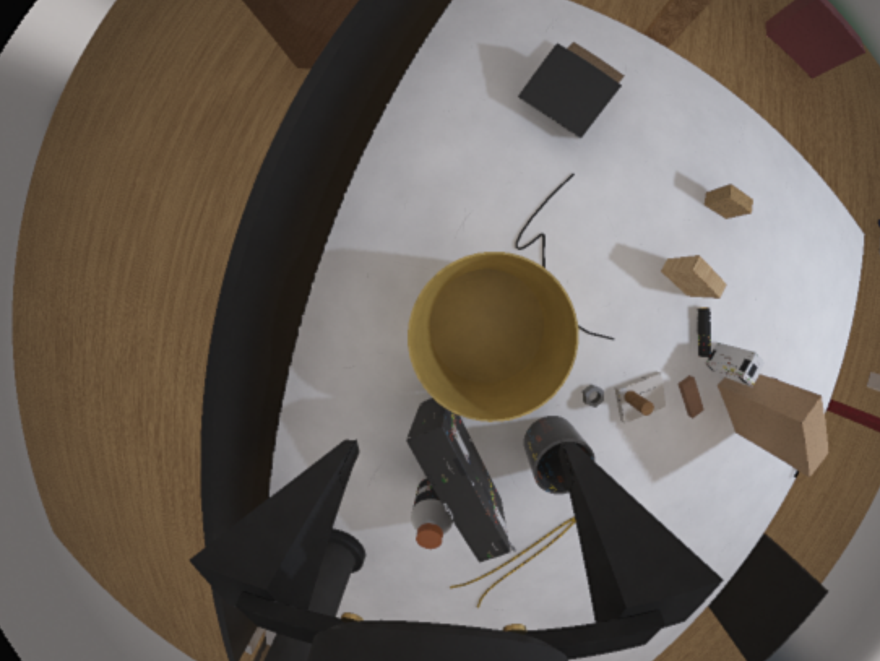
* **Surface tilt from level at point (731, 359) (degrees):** 90 deg
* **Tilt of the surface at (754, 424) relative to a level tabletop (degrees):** 90 deg
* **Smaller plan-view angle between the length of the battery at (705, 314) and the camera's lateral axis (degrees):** 82 deg
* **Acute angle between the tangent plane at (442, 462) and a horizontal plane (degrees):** 0 deg
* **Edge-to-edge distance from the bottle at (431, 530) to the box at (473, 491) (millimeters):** 11 millimeters
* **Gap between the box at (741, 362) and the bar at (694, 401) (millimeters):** 33 millimeters
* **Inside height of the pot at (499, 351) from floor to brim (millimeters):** 108 millimeters
